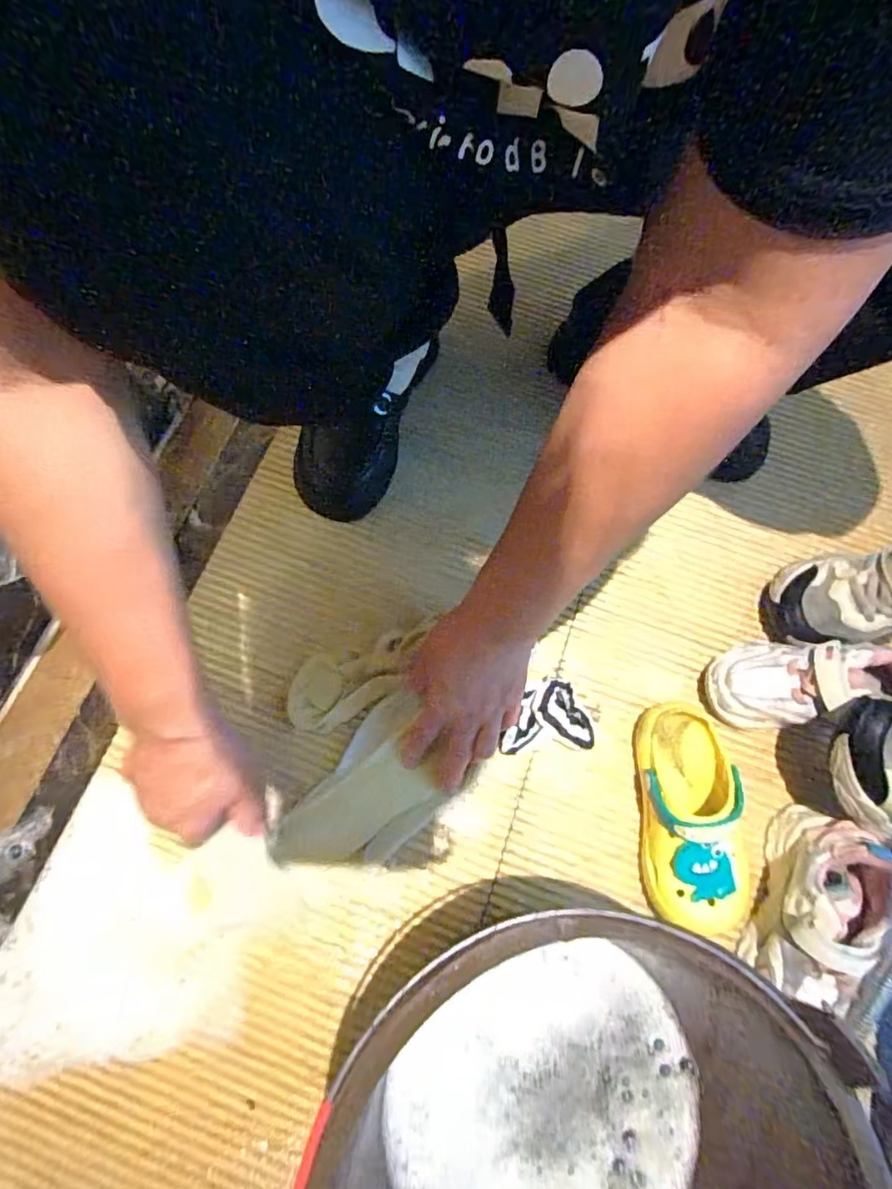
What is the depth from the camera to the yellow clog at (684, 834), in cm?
42.9
